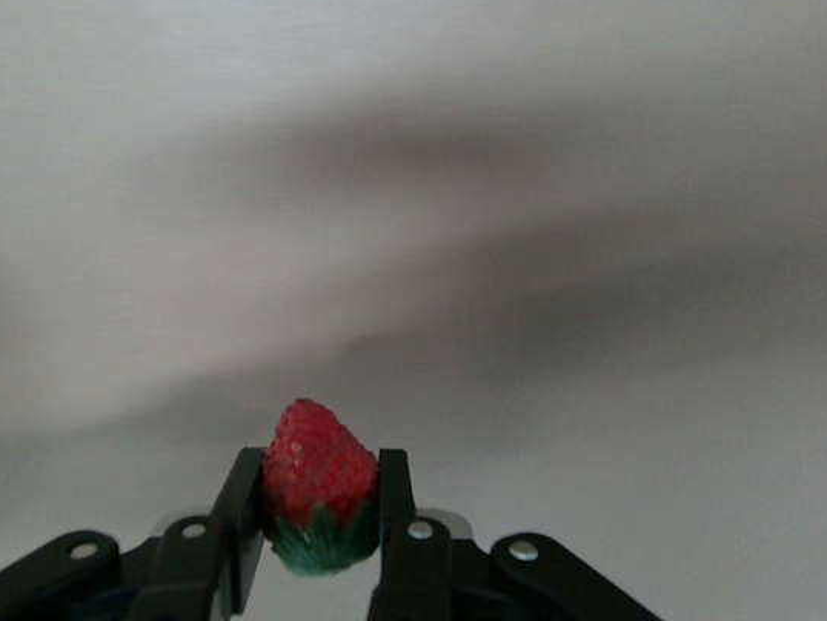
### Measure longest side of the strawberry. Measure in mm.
About 38 millimetres

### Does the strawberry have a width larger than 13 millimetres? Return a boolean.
True

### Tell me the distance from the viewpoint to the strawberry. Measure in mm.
About 135 millimetres

